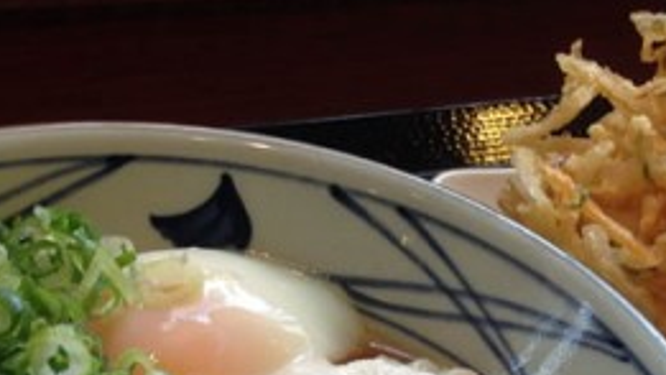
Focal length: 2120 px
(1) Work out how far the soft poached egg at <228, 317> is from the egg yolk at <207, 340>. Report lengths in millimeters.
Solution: Approximately 7mm.
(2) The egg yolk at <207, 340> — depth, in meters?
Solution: 0.383m, roughly.
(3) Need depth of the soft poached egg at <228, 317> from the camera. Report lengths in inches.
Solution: The soft poached egg at <228, 317> sits about 15.2in away.
